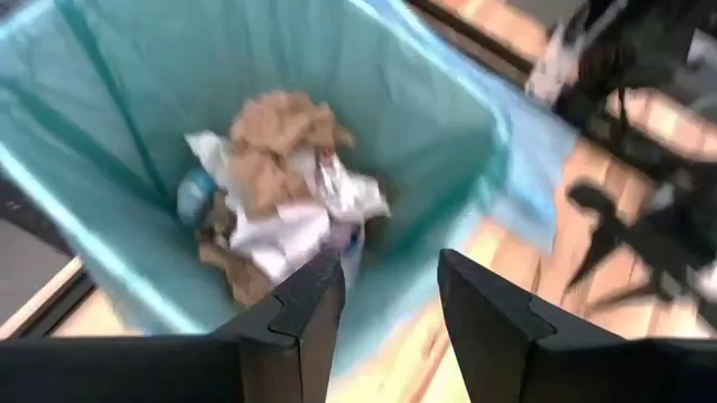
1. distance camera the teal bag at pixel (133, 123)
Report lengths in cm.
25.0 centimetres
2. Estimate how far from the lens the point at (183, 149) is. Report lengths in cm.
30.3 centimetres
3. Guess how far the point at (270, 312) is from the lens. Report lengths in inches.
2.6 inches
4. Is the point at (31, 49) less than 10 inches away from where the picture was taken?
Yes
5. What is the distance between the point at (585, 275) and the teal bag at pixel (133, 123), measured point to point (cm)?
44.6 centimetres
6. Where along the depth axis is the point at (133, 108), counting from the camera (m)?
0.242 metres
